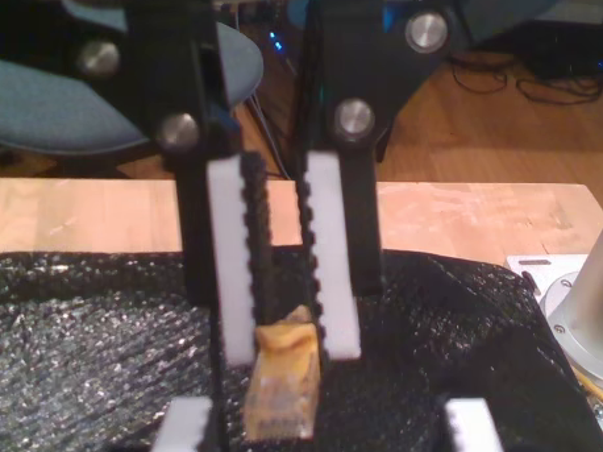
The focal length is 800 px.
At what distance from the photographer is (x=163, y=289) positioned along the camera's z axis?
0.495m

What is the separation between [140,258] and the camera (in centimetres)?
51.1

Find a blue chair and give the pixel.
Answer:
(44, 78)

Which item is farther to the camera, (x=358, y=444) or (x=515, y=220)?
(x=515, y=220)

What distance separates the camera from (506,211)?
0.747 meters

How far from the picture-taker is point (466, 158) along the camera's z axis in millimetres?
2169

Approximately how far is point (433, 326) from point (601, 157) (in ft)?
6.400

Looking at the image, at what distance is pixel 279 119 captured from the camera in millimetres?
1973

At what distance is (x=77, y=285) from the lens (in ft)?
1.598

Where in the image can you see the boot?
(281, 389)

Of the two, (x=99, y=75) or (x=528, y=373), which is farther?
(x=528, y=373)

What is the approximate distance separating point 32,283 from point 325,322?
0.370 m

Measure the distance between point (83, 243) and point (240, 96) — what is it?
0.771 m

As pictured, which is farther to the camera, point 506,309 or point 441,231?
point 441,231

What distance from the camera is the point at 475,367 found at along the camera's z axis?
0.492 metres

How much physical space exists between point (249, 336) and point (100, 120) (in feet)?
3.621

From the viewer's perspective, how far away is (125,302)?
0.484 meters

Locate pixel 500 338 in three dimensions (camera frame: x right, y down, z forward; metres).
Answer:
(0.130, 0.073, 0.517)

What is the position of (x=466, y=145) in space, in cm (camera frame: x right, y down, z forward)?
(46.0, -22.4, 221.6)
